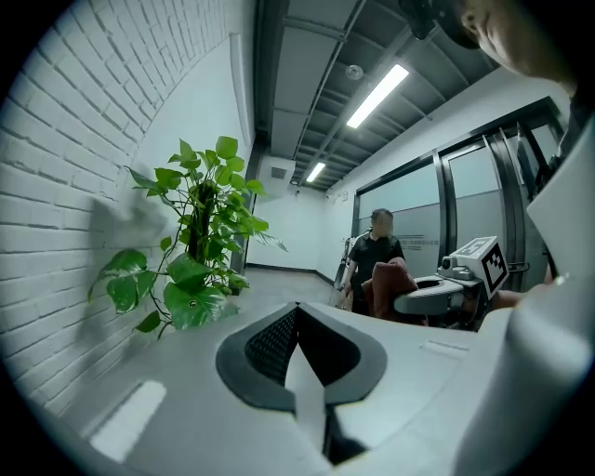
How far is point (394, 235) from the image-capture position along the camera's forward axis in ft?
6.991

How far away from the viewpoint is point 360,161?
10.352ft

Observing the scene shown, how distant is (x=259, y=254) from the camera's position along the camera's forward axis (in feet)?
14.927

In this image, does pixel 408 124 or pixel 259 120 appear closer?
pixel 408 124

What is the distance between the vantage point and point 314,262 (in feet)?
16.066

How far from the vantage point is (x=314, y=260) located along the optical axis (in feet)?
16.074

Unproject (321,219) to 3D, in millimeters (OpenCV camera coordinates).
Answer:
(888, -581, 5052)

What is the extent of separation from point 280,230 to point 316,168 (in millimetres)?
2293

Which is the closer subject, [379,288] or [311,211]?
[379,288]

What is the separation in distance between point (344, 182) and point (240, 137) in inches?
126.05

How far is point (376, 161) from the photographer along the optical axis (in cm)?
260.6

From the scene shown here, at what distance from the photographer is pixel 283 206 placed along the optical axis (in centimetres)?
481.5

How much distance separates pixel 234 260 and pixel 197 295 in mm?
2219

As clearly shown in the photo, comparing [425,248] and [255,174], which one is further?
[255,174]

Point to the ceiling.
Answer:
(297, 56)

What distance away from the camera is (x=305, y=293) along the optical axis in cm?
298.1

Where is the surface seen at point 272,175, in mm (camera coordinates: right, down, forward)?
(-598, -1512, 3314)

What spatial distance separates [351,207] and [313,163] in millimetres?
1546
